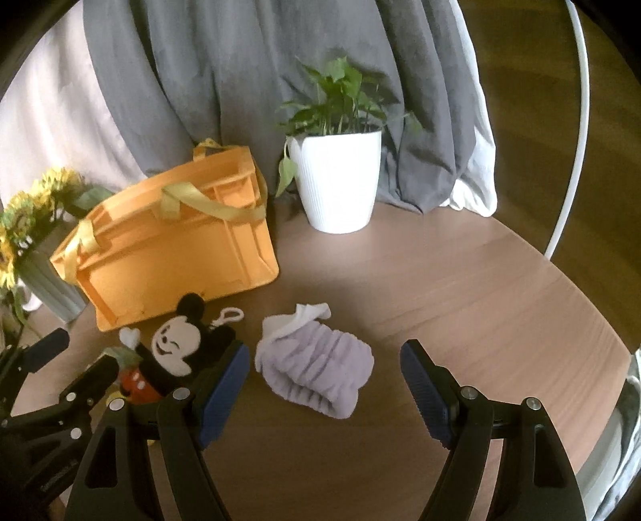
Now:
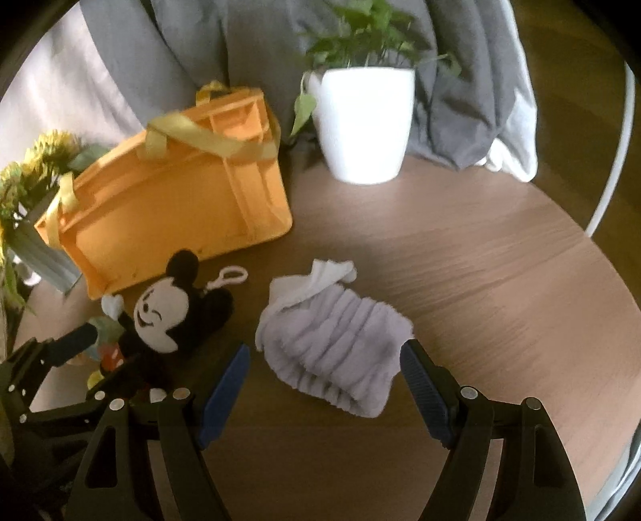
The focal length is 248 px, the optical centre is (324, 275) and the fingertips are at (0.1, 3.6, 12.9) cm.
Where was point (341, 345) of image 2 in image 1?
[318, 363]
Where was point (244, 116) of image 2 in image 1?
[240, 186]
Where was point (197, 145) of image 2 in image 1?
[204, 210]
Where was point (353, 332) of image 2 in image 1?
[326, 354]
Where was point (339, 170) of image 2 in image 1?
[317, 222]
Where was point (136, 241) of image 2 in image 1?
[145, 283]
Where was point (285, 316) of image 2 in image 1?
[277, 344]
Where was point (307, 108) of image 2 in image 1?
[290, 172]
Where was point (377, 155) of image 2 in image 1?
[351, 206]
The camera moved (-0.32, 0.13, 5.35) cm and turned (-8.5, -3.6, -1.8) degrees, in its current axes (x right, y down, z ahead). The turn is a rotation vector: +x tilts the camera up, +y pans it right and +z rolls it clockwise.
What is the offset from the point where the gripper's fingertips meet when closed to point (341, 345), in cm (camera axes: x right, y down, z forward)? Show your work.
Same point in image 1: (318, 363)
Lens distortion: too large to triangulate
Depth ≈ 12.0 cm
Right of the camera = (x − centre x) × depth ÷ focal length = (341 − 324) × 12.0 ÷ 248 = 0.8 cm
Down from the camera = (y − centre y) × depth ÷ focal length = (345 − 275) × 12.0 ÷ 248 = 3.4 cm
Offset = (right, down, depth) − fingertips = (0.8, 3.4, 12.0) − (0.1, 3.6, 12.9) = (0.7, -0.2, -0.9) cm
Between the fingers? yes
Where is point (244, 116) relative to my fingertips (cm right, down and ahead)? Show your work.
Same point in image 1: (240, 186)
Lens distortion: too large to triangulate
Depth ≈ 14.7 cm
Right of the camera ≈ -5.8 cm
Down from the camera ≈ -11.7 cm
Offset = (right, down, depth) − fingertips = (-5.8, -11.7, 14.7) − (0.1, 3.6, 12.9) = (-5.9, -15.3, 1.8) cm
Between the fingers? no
